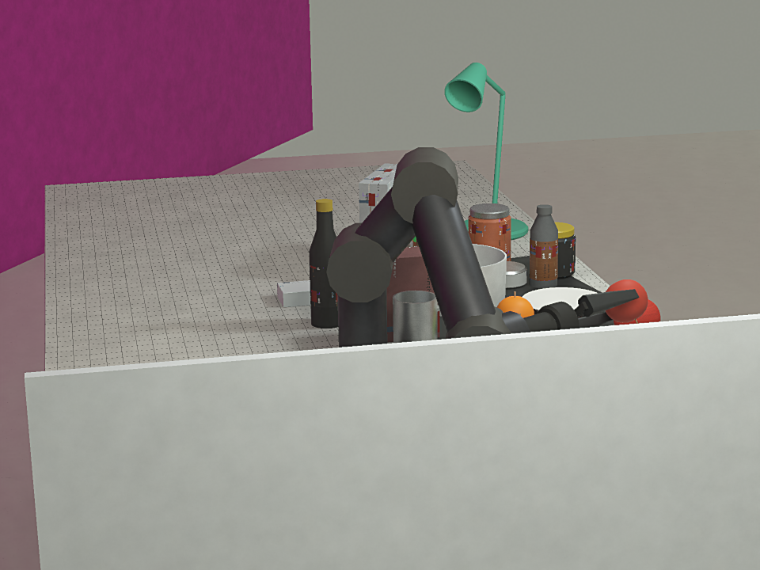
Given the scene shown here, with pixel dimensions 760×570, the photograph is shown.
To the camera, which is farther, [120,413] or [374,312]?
[374,312]

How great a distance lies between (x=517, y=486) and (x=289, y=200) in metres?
1.674

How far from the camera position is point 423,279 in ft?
9.322

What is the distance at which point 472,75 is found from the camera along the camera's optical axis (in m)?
3.306

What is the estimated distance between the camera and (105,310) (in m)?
3.067

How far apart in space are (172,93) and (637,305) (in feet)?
14.605

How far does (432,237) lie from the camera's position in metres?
2.510

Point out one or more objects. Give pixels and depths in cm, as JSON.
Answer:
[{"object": "jar", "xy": [491, 226], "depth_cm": 324.5}]

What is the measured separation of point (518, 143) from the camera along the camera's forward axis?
773.5 centimetres

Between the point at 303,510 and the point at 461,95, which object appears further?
the point at 461,95

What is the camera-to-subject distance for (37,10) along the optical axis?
582.9 cm

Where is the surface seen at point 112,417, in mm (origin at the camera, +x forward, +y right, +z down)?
(2176, -358, 178)

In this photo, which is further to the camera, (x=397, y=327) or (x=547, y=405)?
(x=397, y=327)

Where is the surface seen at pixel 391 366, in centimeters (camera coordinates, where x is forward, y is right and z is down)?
(223.3, 1.6, 11.2)

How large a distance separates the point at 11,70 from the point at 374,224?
3450 millimetres

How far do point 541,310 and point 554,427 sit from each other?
0.285 m

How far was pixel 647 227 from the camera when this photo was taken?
622.4cm

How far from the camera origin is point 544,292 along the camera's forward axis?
3.069 m
